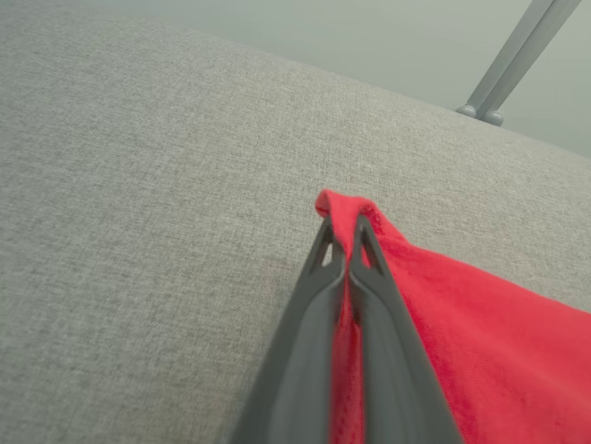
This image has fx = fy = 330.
Tell which is farther away: point (x=40, y=367) or point (x=280, y=133).

Point (x=280, y=133)

What is the depth separation between point (x=58, y=329) and point (x=30, y=58), the farther of the two?

80 millimeters

Work out how far point (x=453, y=159) is from point (x=58, y=329).

225 millimeters

How far into the scene is point (x=453, y=159), counting from the camera?

216 millimeters

Find the distance between point (x=40, y=367) and point (x=280, y=133).

144 millimeters

How far off is point (x=30, y=58) from point (x=207, y=97)?

100 millimeters

In terms of distance from the camera, does point (x=556, y=352) exceed point (x=207, y=97)? (Y/N)

N

